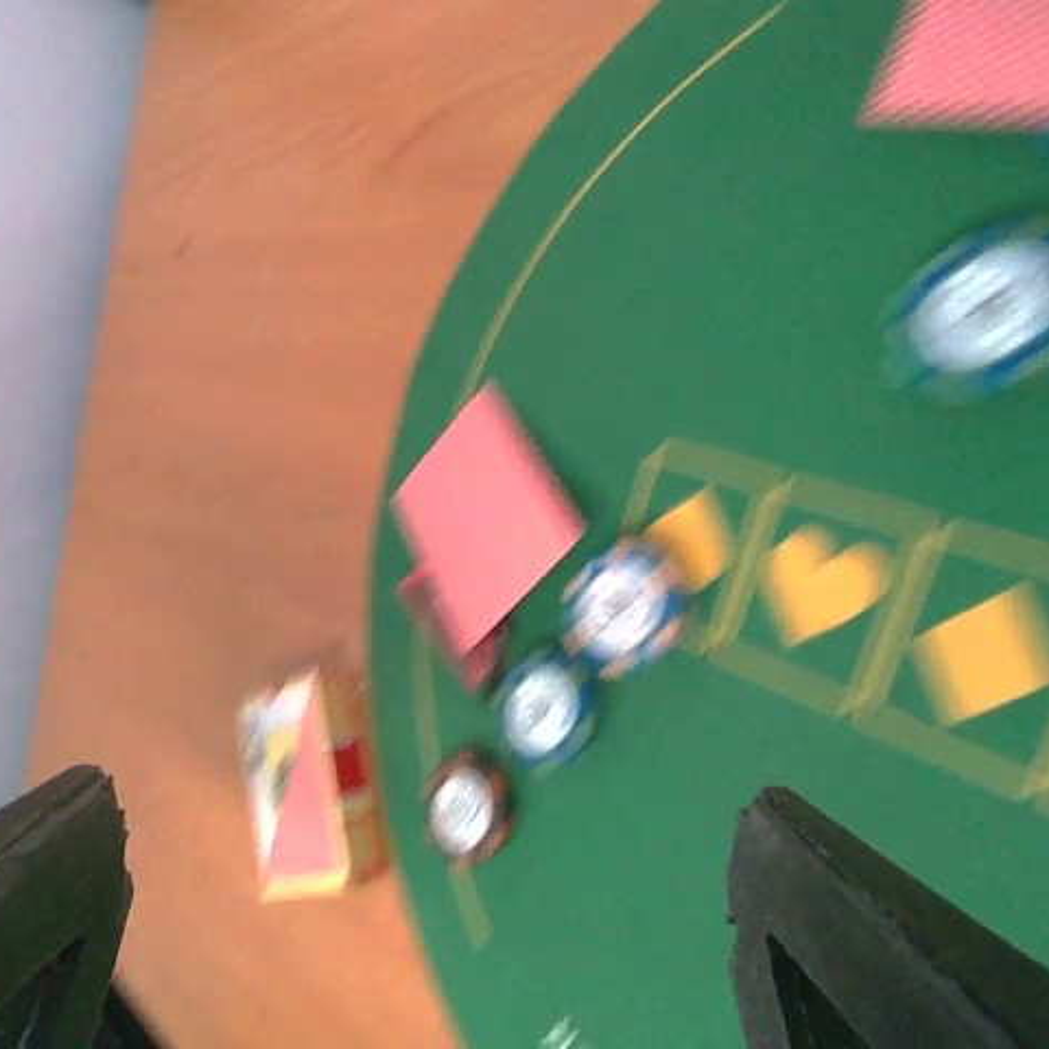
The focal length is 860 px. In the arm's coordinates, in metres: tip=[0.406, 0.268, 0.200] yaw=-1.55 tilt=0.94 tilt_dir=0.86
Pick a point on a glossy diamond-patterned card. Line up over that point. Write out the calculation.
Glossy diamond-patterned card: at (971, 64)
Spot straight below the gripper: (943, 712)
Gap right in the image ≈ 0.018 m
Gap up in the image ≈ 0.174 m
Image right, in the arm's axes = (cos(yaw), sin(yaw)) = (cos(-1.55), sin(-1.55)) = (0.021, -1.000)
Image up, in the arm's axes = (-sin(yaw), cos(yaw)) = (1.000, 0.021)
Move = gap right × image right + gap up × image up = 0.018 × (0.021, -1.000) + 0.174 × (1.000, 0.021) = (0.174, -0.014) m
Goal = tip + move = (0.406, 0.268) + (0.174, -0.014) = (0.580, 0.254) m
Distance to move = √(0.174² + (-0.014)²) = 0.175 m
Lined up before the move (within 0.02 m)? 0.175 ≥ 0.02, so no
